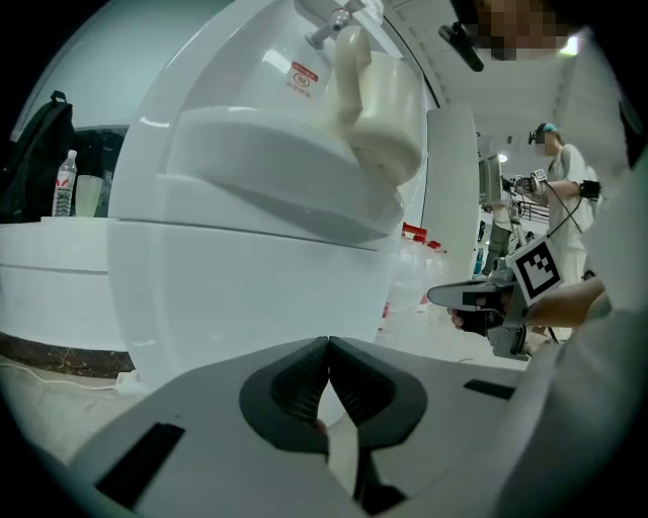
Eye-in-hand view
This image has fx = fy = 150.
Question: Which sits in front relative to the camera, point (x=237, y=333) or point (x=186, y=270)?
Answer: point (x=186, y=270)

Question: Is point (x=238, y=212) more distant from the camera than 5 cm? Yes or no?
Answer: Yes.

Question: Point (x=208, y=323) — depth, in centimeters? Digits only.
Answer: 7.3

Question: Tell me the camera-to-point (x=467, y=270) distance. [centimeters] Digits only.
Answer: 83.0

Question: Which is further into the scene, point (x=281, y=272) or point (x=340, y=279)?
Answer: point (x=340, y=279)

